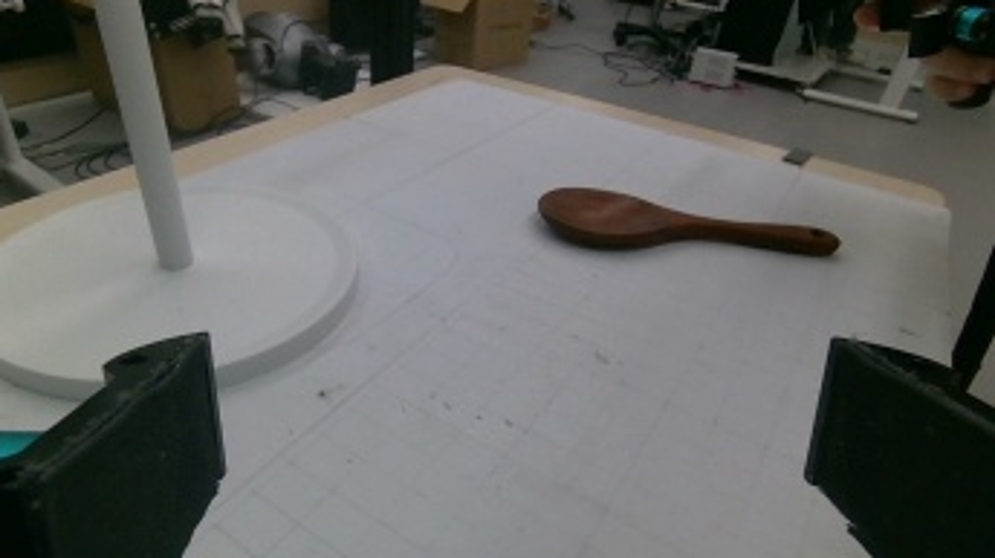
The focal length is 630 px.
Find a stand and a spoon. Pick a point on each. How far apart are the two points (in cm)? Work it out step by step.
Stand: at (166, 276), depth ~ 35.2 cm
Spoon: at (678, 224), depth ~ 44.1 cm
Gap in the image plane ~ 32.2 cm
Depth gap = 44.1 - 35.2 = 8.9 cm
Straight-line distance = sqrt(gap in the image plane**2 + depth gap**2) = sqrt(32.2**2 + 8.9**2) = 33.4 cm
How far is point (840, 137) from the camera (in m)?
2.508
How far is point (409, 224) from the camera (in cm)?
44.0
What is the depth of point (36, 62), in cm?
217.3
